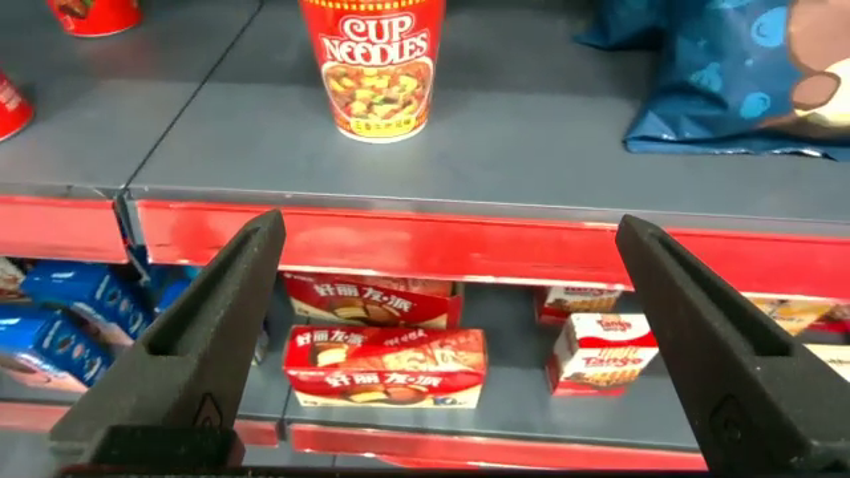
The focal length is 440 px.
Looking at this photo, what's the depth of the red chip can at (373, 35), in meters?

0.242m

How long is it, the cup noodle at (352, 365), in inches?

9.5in

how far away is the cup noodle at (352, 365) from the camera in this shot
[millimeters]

521mm

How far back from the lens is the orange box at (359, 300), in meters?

0.618m

